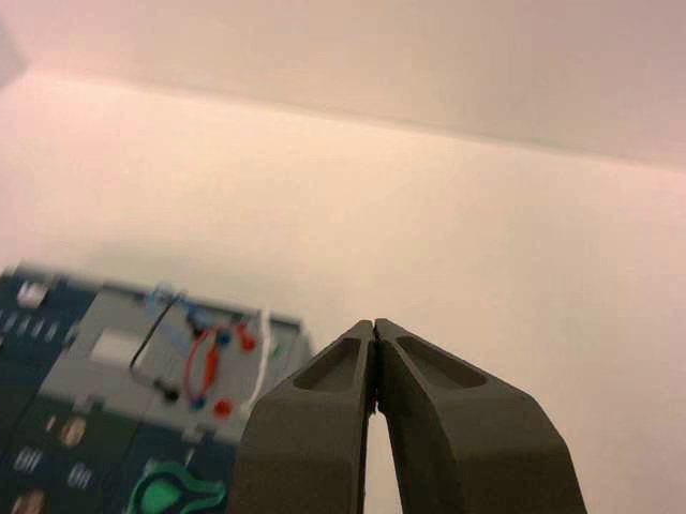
> Tell me the distance from the viewpoint to the spot at pixel x=461, y=73. Measure in cm.
56.5
> Say whether the spot at pixel x=257, y=236 sits closer to the lens than the spot at pixel x=664, y=424 does.
No.
> Is the spot at pixel x=289, y=296 less than 40 centimetres from the camera?
No.
> What's the 3D distance the spot at pixel x=302, y=95 to the spot at pixel x=664, y=424, in cm?
58.6
